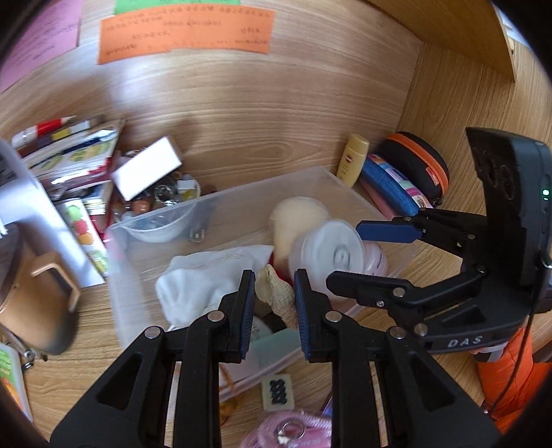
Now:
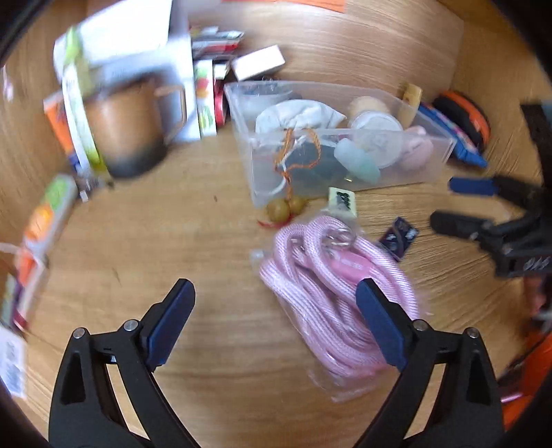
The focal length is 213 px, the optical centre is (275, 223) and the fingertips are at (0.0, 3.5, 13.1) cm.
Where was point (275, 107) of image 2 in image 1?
[174, 276]
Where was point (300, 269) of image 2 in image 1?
out of view
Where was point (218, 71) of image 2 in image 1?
[94, 206]
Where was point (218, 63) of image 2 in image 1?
[91, 192]
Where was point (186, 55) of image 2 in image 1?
[45, 204]
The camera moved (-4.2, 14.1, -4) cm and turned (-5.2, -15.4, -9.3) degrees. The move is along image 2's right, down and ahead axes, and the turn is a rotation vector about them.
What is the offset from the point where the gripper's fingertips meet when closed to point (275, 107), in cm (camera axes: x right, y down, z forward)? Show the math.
In image 1: (174, 276)
Lens distortion: too large to triangulate
Depth by eye ≈ 20.0 cm
Right of the camera ≈ -0.1 cm
Down from the camera ≈ -12.3 cm
Offset = (right, down, depth) − fingertips = (-0.1, -12.3, 20.0) − (0.0, 3.5, 13.1) = (-0.1, -15.8, 6.9) cm
If I closed now, would that point be between the fingertips? no
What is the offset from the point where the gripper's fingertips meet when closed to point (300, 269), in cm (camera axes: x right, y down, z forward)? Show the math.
In image 1: out of view, so can't triangulate
Depth by eye ≈ 12.8 cm
Right of the camera = (x − centre x) × depth / focal length = (300 − 275) × 12.8 / 213 = 1.5 cm
Down from the camera = (y − centre y) × depth / focal length = (269 − 223) × 12.8 / 213 = 2.8 cm
Offset = (right, down, depth) − fingertips = (1.5, 2.8, 12.8) − (0.0, 3.5, 13.1) = (1.5, -0.7, -0.3) cm
If I closed now, would that point be between the fingertips? yes
